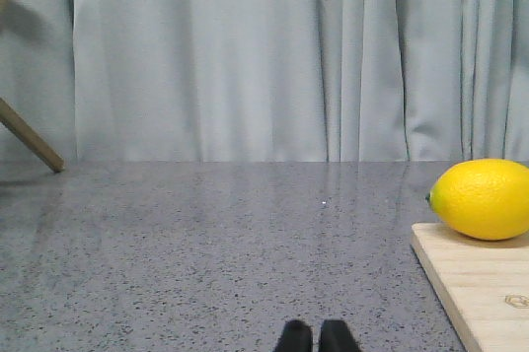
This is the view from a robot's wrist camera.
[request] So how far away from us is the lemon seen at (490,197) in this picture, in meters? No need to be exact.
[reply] 0.36 meters.
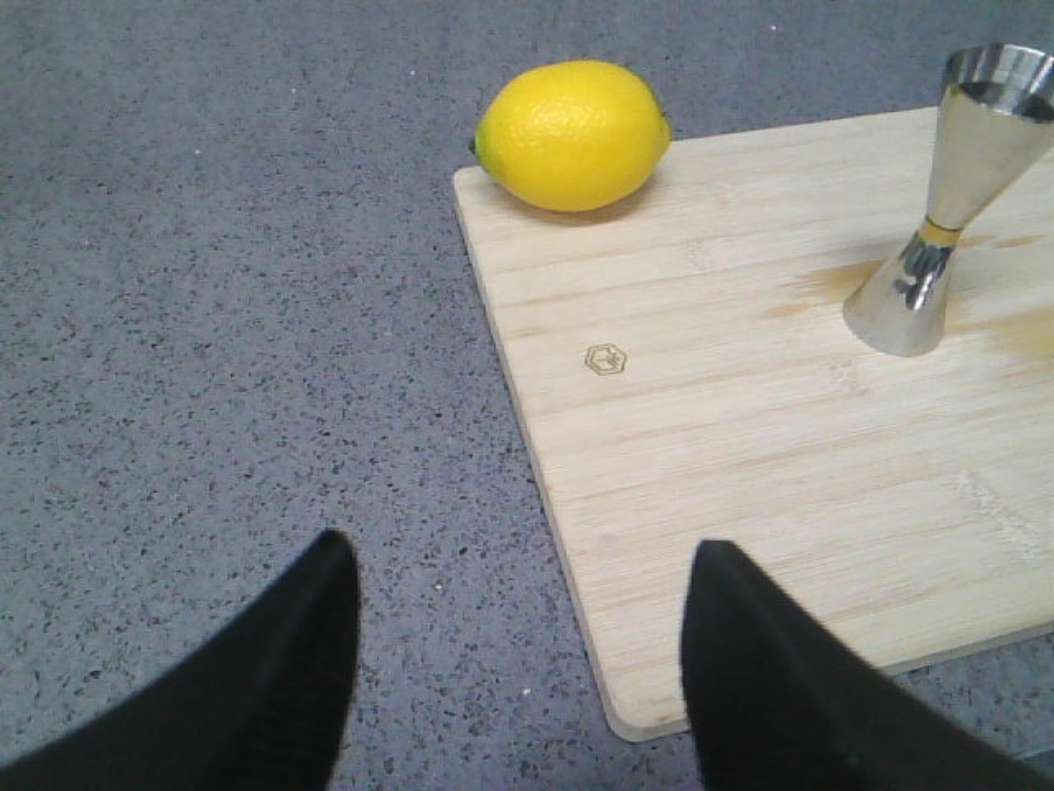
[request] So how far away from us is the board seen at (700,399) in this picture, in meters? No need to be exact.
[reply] 0.32 meters.
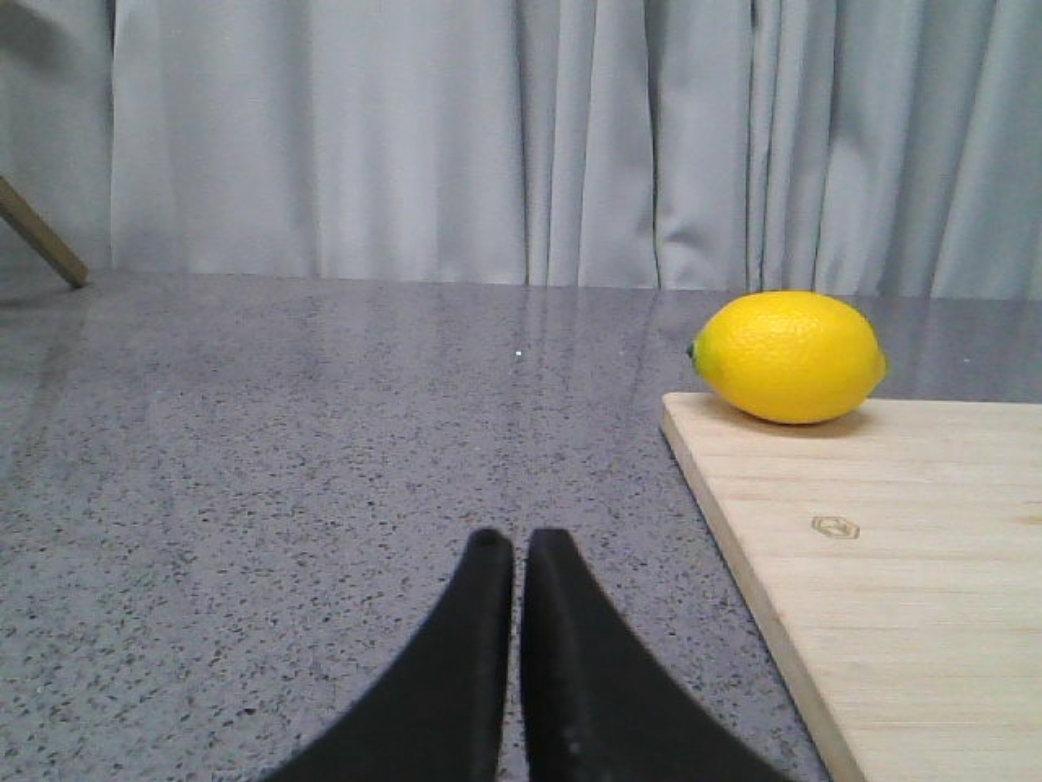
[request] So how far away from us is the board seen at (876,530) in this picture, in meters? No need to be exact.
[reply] 0.31 meters.
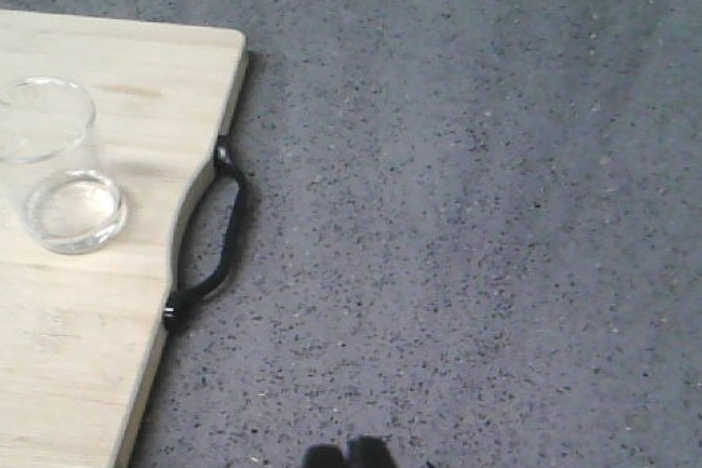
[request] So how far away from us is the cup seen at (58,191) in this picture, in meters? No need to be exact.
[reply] 0.30 meters.
